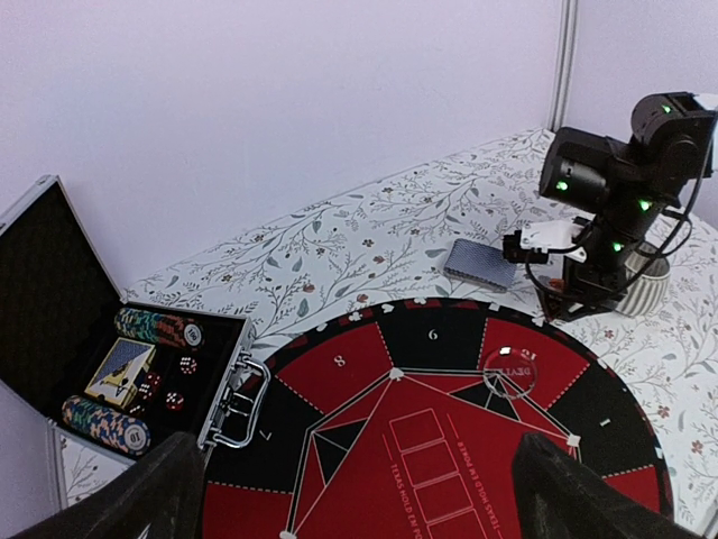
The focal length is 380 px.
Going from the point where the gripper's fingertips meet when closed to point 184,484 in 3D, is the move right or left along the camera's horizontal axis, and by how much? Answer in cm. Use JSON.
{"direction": "left", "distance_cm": 4.5}

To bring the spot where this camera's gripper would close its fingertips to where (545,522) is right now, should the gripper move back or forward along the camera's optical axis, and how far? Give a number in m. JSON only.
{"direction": "back", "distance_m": 0.020}

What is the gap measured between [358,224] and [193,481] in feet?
1.727

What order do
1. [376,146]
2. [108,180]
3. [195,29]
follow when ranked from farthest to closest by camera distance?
[376,146] → [108,180] → [195,29]

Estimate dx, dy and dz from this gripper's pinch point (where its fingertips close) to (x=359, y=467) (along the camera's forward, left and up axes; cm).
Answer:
(23.1, -0.4, -13.7)

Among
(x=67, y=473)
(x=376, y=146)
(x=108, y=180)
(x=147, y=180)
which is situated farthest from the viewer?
(x=376, y=146)

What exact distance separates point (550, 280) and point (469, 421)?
0.233 metres

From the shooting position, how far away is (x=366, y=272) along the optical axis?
1.693 ft

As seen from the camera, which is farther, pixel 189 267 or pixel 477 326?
pixel 189 267

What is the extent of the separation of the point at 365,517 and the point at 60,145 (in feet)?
1.777

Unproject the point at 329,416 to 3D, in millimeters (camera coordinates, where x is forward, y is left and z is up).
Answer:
(367, 26, -153)

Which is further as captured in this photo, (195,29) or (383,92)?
(383,92)

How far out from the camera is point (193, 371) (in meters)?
0.404

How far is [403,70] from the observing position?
576mm

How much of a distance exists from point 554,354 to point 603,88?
682 millimetres

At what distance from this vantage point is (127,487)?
0.061 meters

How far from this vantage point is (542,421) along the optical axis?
335 mm

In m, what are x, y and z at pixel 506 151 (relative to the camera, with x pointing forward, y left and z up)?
(0.749, -0.322, 0.243)

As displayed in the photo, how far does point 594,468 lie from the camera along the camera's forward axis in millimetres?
287

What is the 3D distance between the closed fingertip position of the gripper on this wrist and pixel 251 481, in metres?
0.291

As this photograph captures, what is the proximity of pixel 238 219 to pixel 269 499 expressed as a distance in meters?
0.416

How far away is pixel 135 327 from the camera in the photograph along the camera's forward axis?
1.389 feet

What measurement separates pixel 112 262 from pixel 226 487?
375 millimetres

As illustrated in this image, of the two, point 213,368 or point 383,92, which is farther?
point 383,92

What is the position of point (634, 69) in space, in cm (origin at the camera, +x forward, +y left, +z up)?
(59.4, -59.8, 42.0)

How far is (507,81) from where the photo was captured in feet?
2.309

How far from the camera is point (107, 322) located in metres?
0.431
